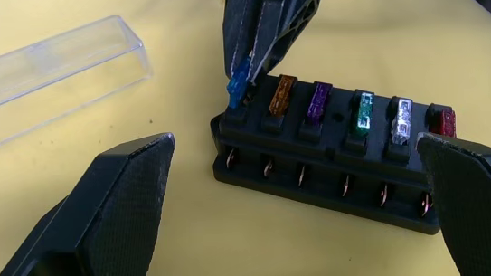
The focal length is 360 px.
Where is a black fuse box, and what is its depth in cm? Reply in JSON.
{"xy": [371, 177], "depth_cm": 13.6}
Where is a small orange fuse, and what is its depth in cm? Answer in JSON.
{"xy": [280, 102], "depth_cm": 14.6}
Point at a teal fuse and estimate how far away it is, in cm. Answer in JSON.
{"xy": [363, 116], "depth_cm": 14.0}
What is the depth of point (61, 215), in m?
0.061
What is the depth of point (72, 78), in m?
0.192
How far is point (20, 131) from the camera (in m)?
0.170
